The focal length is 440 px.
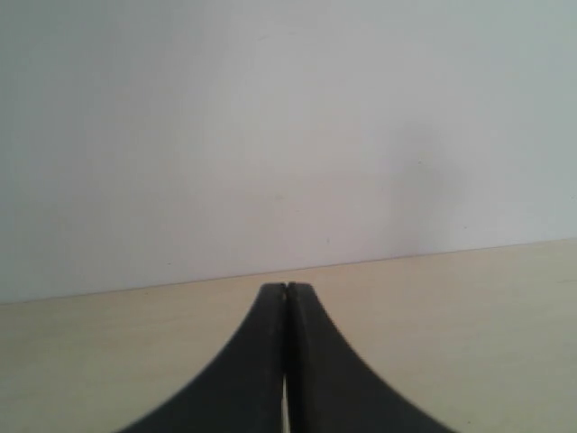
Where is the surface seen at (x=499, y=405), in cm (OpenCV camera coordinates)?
(20.5, 20.2, 43.3)

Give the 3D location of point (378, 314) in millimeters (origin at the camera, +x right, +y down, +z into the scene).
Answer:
(123, 159, 599)

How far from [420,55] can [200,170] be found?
37.5 cm

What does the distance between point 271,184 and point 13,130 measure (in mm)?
361

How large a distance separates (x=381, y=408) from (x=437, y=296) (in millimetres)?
619

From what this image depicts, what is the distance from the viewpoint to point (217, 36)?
0.614 metres

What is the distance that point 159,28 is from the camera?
59.8 cm

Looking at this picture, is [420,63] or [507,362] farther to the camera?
[420,63]

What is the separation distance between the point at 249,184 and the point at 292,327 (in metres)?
0.595

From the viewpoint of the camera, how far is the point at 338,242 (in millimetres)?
744

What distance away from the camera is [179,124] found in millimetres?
639

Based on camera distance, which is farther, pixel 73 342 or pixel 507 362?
pixel 73 342

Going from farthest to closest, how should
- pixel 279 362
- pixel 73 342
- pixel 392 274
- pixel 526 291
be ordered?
1. pixel 392 274
2. pixel 526 291
3. pixel 73 342
4. pixel 279 362

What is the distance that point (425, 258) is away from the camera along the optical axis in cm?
76.9

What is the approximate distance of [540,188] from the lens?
2.595 feet

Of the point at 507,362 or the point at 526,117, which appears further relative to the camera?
the point at 526,117

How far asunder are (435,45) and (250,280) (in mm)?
466

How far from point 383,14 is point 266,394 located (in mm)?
667

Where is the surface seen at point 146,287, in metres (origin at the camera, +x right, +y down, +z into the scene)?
(-0.224, 0.145, 0.711)

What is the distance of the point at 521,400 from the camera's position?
43.7cm

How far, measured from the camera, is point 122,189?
65.1cm

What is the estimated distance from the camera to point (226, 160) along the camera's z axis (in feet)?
2.187

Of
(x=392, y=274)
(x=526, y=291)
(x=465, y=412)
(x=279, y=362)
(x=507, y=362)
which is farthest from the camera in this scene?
(x=392, y=274)
